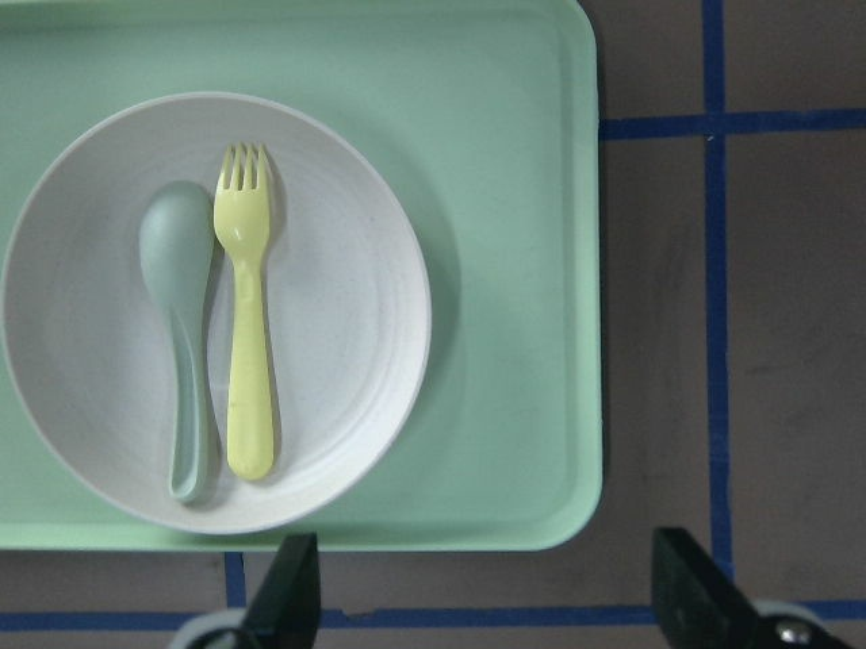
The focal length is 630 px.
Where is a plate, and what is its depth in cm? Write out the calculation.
Location: (347, 290)
Edge pixels: (217, 93), (217, 533)
Size in pixels = 533 − 93 = 440 px
Actual size ≈ 20.1 cm
Distance = focal length × actual size / size in pixels = 630 × 20.1 / 440 = 28.8 cm
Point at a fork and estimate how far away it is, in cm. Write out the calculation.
Location: (241, 202)
Edge pixels: (241, 143), (246, 479)
Size in pixels = √((246 − 241)² + (479 − 143)²) = 336 px
Actual size ≈ 16.0 cm
Distance = focal length × actual size / size in pixels = 630 × 16.0 / 336 = 30.0 cm
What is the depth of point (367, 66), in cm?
30.1
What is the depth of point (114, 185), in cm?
29.7
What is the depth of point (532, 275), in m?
0.30
